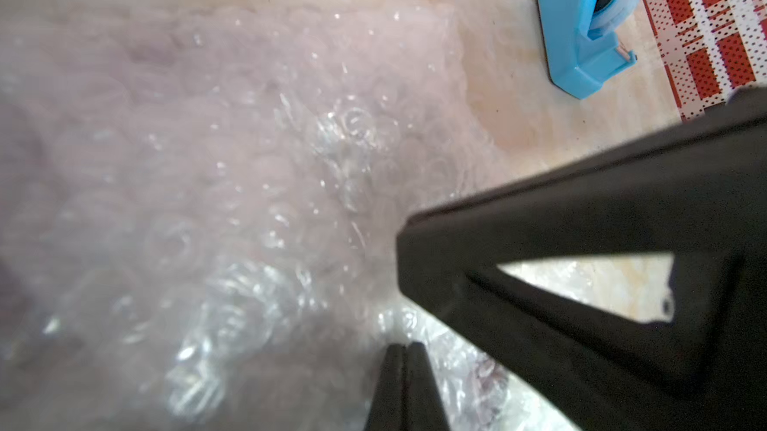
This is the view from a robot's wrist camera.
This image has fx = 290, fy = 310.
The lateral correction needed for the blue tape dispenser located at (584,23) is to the right.
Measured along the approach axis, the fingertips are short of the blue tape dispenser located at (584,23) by 18 centimetres.
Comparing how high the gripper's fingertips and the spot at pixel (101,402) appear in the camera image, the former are higher.
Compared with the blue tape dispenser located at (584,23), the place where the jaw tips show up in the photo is lower.
